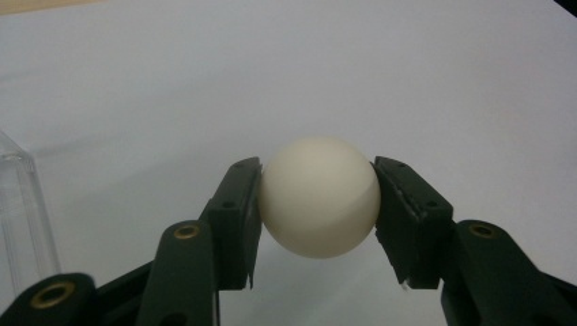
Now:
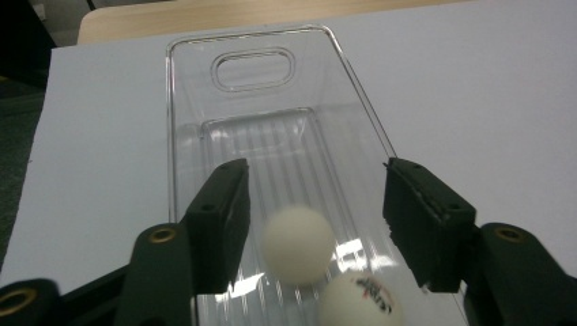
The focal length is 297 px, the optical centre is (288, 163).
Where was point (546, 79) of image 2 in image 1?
[340, 66]
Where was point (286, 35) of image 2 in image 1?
out of view
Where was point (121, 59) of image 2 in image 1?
out of view
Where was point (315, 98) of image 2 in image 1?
[32, 135]
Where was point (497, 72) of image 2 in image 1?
[290, 63]
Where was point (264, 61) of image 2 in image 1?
out of view
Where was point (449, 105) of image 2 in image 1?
[229, 114]
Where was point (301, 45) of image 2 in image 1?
out of view
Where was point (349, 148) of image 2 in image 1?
[79, 205]
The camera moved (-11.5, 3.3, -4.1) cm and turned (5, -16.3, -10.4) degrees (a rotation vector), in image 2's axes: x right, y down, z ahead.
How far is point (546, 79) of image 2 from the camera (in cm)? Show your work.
Match in image 1: (340, 66)
Lens distortion: small
With the camera's turn undone = (340, 66) rotated by (-5, 16.3, 10.4) degrees = (448, 105)
Disparity in x = 448 − 546 = -98 px
Pixels from centre = 448 − 288 = 160 px
Depth = (focal length × move right − pixels from centre × move ahead) ÷ disparity = (297 × (-11.5) − 160 × (-4.1)) ÷ (-98) = (-3415.5 − (-656)) ÷ (-98) = -2759.5 ÷ (-98) = 28.2 cm
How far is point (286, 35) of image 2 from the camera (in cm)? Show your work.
Match in image 1: out of view, so can't triangulate
Depth ≈ 18.6 cm
